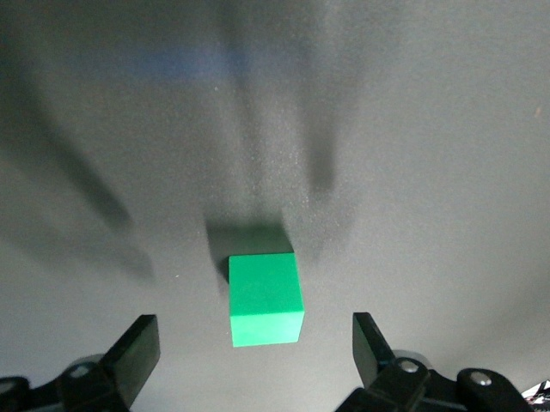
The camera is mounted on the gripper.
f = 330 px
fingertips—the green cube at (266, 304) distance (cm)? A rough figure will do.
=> I'd put it at 2 cm.
